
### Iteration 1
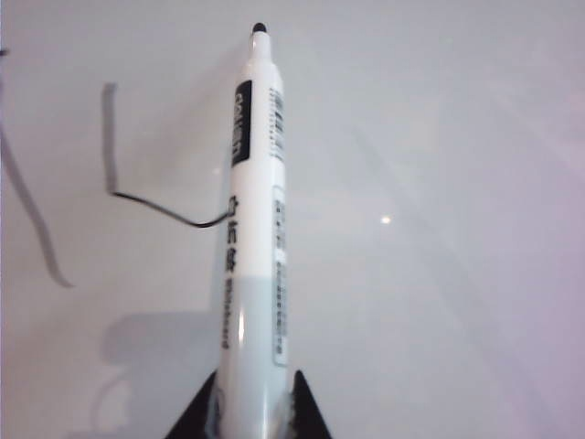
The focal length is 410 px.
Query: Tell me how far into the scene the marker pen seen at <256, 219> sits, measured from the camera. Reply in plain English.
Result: 97mm, roughly.
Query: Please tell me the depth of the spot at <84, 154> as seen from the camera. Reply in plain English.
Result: The camera is 213mm from the spot at <84, 154>.
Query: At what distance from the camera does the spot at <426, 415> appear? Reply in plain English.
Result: The depth is 264mm.

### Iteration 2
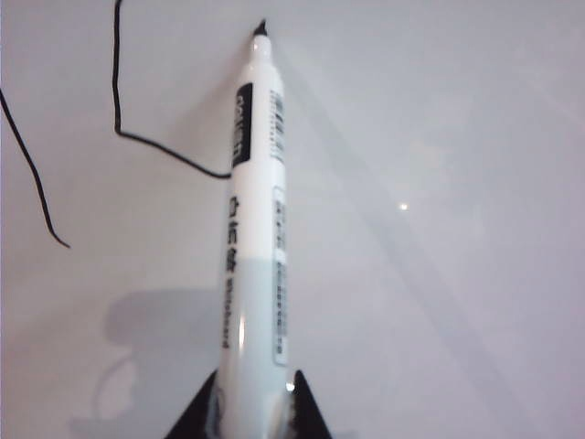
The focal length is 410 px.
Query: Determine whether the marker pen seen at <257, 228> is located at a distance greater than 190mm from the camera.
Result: no
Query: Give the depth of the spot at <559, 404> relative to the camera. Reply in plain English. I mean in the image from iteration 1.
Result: 248mm or so.
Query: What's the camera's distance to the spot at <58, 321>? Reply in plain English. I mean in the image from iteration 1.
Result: It's roughly 270mm from the lens.

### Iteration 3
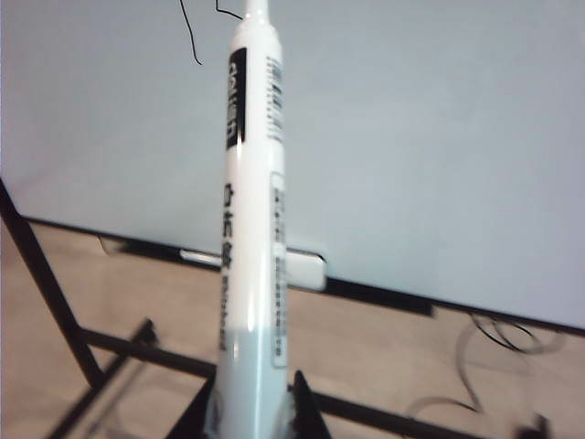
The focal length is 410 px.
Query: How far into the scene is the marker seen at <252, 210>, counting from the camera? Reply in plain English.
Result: Approximately 96mm.
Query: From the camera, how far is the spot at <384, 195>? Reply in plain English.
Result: I'd say 589mm.
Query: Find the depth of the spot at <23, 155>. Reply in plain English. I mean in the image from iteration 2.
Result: It's about 195mm away.
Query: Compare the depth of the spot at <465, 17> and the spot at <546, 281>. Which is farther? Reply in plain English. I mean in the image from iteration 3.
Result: The spot at <546, 281>, I'd say.
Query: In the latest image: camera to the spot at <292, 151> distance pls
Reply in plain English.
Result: Around 603mm.
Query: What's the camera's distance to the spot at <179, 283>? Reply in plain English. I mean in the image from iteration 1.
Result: About 245mm from the camera.
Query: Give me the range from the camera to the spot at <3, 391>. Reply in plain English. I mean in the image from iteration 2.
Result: Depth: 291mm.
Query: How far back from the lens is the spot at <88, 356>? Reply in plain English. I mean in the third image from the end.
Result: It's 276mm away.
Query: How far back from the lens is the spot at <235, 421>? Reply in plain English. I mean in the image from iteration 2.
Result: The depth is 79mm.
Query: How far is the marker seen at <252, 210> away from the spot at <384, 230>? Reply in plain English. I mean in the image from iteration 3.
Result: Estimated: 543mm.
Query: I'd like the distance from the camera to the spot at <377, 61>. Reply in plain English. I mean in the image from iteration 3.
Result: About 498mm.
